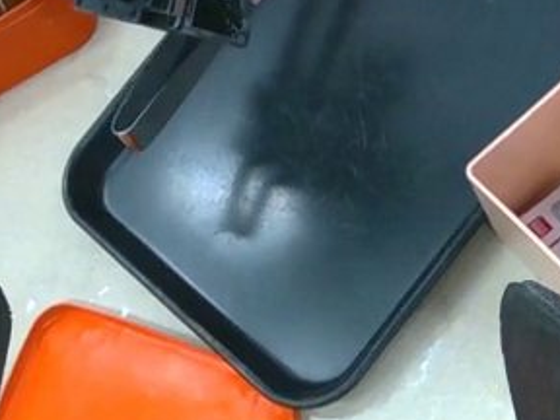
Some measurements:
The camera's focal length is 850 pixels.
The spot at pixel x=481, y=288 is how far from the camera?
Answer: I'd say 439 mm.
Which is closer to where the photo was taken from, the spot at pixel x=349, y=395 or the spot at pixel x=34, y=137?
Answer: The spot at pixel x=349, y=395 is in front.
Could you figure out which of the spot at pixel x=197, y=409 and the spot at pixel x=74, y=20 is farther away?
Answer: The spot at pixel x=74, y=20 is further away.
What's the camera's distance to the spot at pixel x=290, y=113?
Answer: That's 517 mm.
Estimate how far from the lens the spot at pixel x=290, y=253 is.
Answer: Approximately 485 mm.
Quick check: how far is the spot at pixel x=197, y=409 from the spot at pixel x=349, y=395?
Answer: It comes to 87 mm.
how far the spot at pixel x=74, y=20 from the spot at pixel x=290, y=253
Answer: Around 236 mm.
